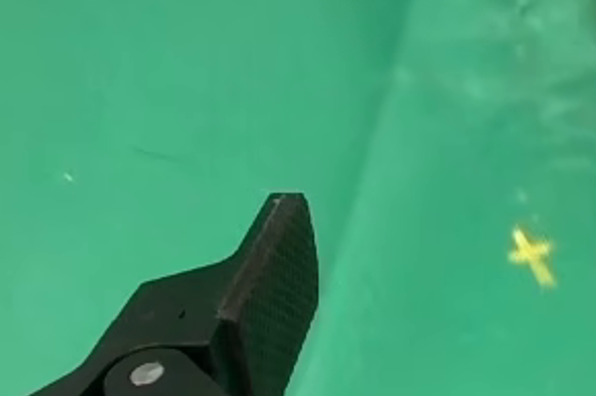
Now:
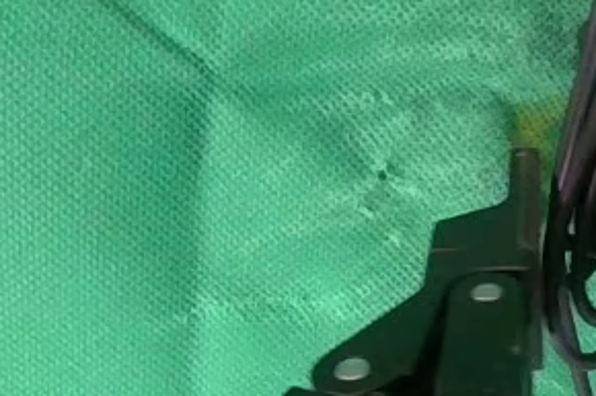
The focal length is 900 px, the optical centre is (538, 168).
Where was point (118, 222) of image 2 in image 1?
[364, 9]
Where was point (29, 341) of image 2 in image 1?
[296, 73]
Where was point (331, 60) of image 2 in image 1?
out of view
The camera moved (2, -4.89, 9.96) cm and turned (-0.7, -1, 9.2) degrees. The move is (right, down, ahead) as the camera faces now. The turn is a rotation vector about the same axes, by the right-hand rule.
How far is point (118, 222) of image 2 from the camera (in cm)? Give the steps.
In image 1: (364, 9)
Lens distortion: small
Without the rotation = (364, 9) rotated by (0.7, 1, -9.2) degrees = (356, 27)
Disparity in x = 356 − 118 = 238 px
Pixels from centre = 356 − 538 = -182 px
Depth = (focal length × move right − pixels from centre × move ahead) / disparity = (900 × 2 − (-182) × 9.96) / 238 = (1800 − (-1812.72)) / 238 = 3612.72 / 238 = 15.2 cm
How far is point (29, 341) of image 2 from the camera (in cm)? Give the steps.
In image 1: (296, 73)
Lens distortion: small
Without the rotation = (296, 73) rotated by (0.7, 1, -9.2) degrees = (300, 101)
Disparity in x = 300 − 29 = 271 px
Pixels from centre = 300 − 538 = -238 px
Depth = (focal length × move right − pixels from centre × move ahead) / disparity = (900 × 2 − (-238) × 9.96) / 271 = (1800 − (-2370.48)) / 271 = 4170.48 / 271 = 15.4 cm
